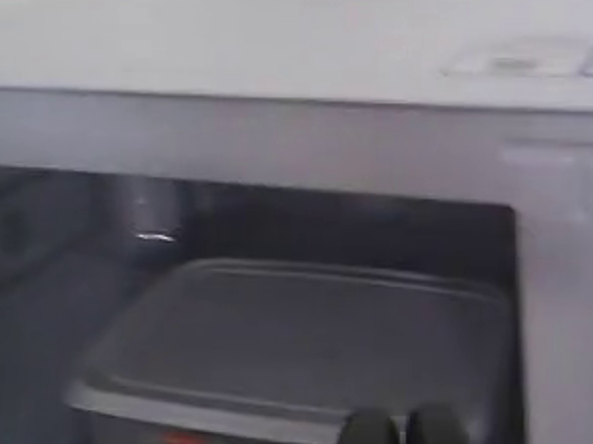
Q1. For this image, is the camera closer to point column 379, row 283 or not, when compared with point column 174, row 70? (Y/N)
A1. N

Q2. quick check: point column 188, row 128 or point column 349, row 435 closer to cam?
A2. Of the two, point column 188, row 128 and point column 349, row 435, the one nearest the camera is point column 349, row 435.

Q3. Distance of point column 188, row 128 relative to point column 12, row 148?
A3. A string stretched from point column 12, row 148 to point column 188, row 128 would measure 7.5 centimetres.

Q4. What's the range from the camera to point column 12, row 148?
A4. From the viewpoint of this photo, point column 12, row 148 is 36.0 centimetres away.

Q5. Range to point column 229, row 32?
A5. In this image, the depth of point column 229, row 32 is roughly 42.7 centimetres.

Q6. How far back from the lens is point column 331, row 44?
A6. From the viewpoint of this photo, point column 331, row 44 is 37.9 centimetres away.

